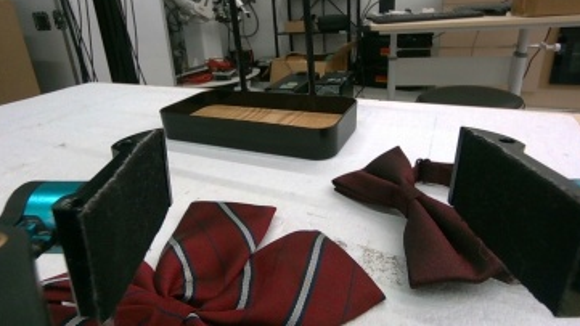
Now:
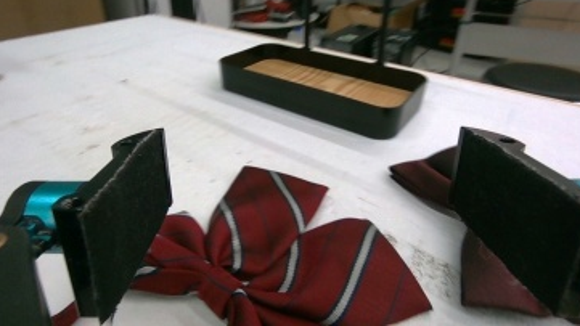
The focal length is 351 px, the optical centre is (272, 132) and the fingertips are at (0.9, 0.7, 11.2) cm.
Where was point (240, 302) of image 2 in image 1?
[194, 324]
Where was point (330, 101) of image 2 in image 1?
[271, 132]
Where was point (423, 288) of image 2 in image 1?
[375, 282]
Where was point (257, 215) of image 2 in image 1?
[208, 245]
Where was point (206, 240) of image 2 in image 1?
[155, 275]
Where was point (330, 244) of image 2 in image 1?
[281, 258]
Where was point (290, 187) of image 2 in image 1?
[238, 213]
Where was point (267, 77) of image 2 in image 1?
[210, 119]
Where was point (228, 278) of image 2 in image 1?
[180, 306]
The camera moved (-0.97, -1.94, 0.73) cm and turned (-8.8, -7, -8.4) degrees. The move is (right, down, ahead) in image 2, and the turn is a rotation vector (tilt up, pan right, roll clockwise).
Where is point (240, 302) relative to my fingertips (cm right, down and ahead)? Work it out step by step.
Same point in image 1: (194, 324)
Lens distortion: small
With the camera's turn undone = (194, 324) rotated by (8.8, 7, 8.4) degrees = (221, 247)
Disparity in y = 247 - 302 = -55 px
Pixels from centre = 247 - 132 = 115 px
Depth = (focal length * move down - pixels from centre * move ahead) / disparity = (351 * (-1.94) - 115 * 0.73) / (-55) = (-680.94 - 83.95) / (-55) = -764.89 / (-55) = 13.9 cm
Right of the camera = (x - centre x) * depth / focal length = (240 - 272) * 13.9 / 351 = -1.3 cm
Down from the camera = (y - centre y) * depth / focal length = (302 - 132) * 13.9 / 351 = 6.7 cm
Offset = (right, down, depth) - fingertips = (-1.3, 6.7, 13.9) - (0.9, 0.7, 11.2) = (-2.2, 6.0, 2.7) cm
Between the fingers? no
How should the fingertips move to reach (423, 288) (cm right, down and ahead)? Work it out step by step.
Same point in image 1: (375, 282)
Lens distortion: small
With the camera's turn undone = (375, 282) rotated by (8.8, 7, 8.4) degrees = (397, 242)
Disparity in y = 242 - 288 = -46 px
Pixels from centre = 242 - 132 = 110 px
Depth = (focal length * move down - pixels from centre * move ahead) / disparity = (351 * (-1.94) - 110 * 0.73) / (-46) = (-680.94 - 80.3) / (-46) = -761.24 / (-46) = 16.5 cm
Right of the camera = (x - centre x) * depth / focal length = (423 - 272) * 16.5 / 351 = 7.1 cm
Down from the camera = (y - centre y) * depth / focal length = (288 - 132) * 16.5 / 351 = 7.3 cm
Offset = (right, down, depth) - fingertips = (7.1, 7.3, 16.5) - (0.9, 0.7, 11.2) = (6.2, 6.6, 5.3) cm
Between the fingers? no
